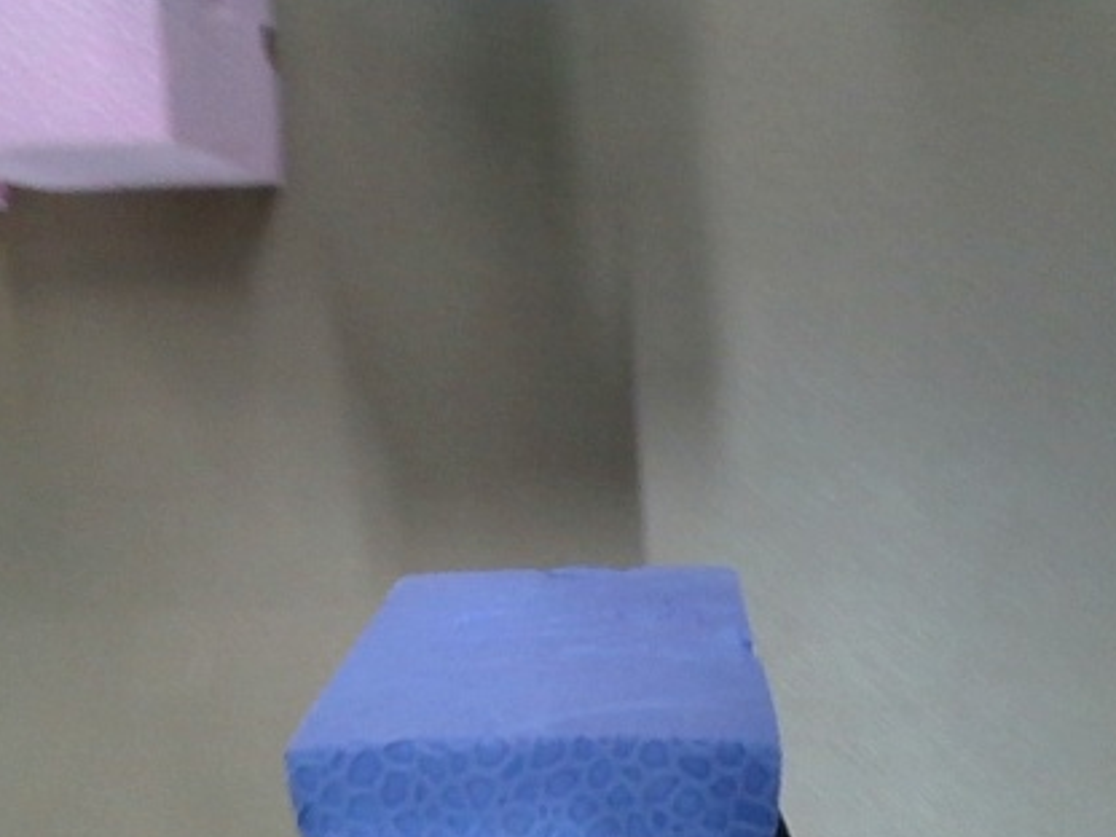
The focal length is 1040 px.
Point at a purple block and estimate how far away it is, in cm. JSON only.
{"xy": [532, 771], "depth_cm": 12.2}
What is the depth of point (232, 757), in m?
0.273
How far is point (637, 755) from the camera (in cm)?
12.2
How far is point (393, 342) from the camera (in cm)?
25.7
